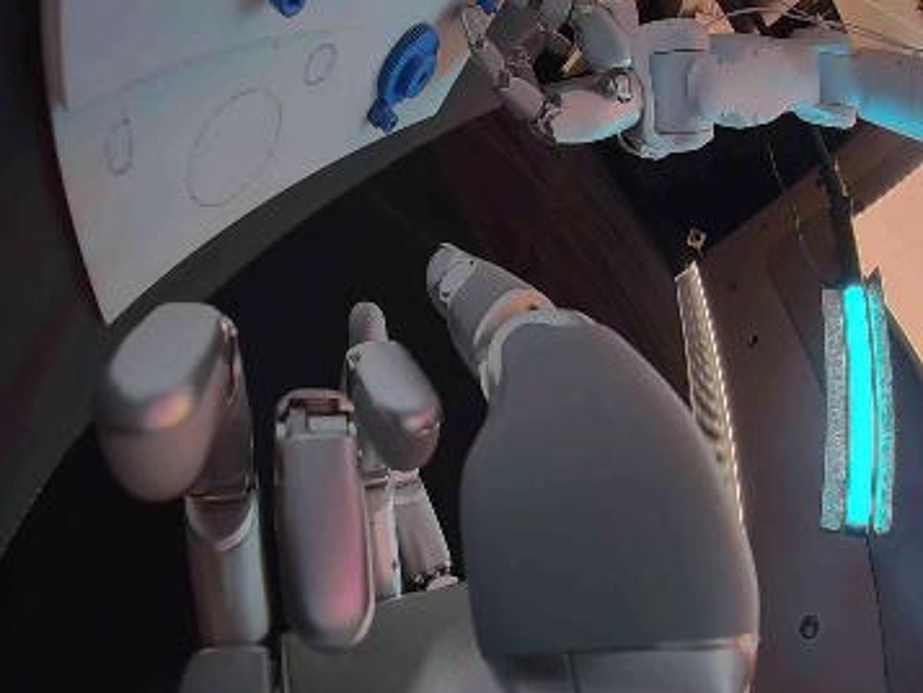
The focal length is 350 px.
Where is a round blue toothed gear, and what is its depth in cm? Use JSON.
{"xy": [409, 63], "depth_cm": 22.2}
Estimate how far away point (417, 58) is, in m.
0.220
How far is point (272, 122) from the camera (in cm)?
16.3
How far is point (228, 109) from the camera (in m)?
0.127
